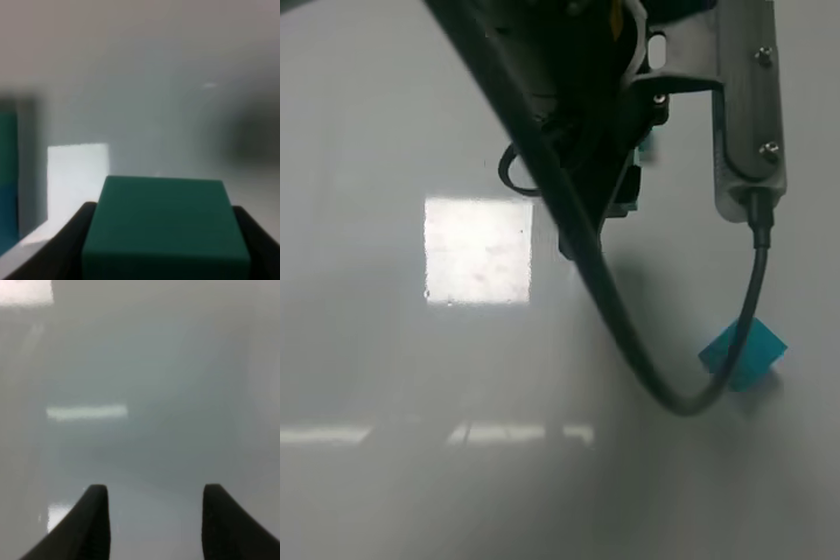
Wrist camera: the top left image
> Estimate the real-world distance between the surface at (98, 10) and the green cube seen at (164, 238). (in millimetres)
152
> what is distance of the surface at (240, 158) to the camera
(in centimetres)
19.9
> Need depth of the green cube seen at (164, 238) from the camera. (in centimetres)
9.0
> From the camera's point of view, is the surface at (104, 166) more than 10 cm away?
yes
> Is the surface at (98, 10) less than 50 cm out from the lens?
yes
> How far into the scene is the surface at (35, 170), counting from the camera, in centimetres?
21.5
